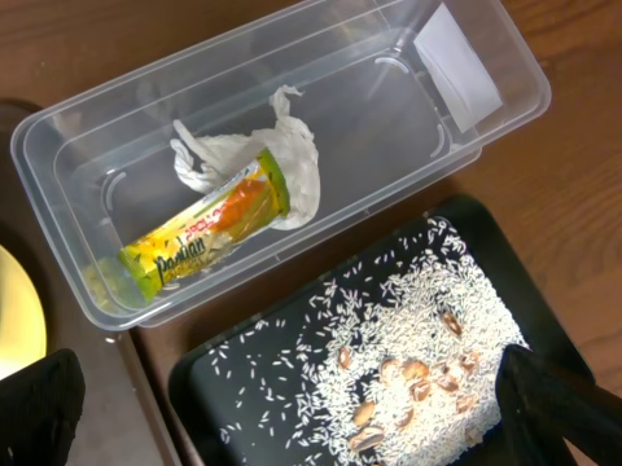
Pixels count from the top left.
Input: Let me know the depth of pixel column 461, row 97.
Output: 353 mm.
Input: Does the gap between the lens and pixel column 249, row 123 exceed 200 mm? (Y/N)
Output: Y.
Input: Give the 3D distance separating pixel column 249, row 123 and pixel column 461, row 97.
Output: 176 mm.
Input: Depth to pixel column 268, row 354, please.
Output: 324 mm.
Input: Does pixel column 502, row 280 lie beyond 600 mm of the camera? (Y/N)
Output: N.
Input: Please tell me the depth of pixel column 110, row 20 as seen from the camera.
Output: 351 mm.
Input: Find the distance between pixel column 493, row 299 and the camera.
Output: 361 mm.
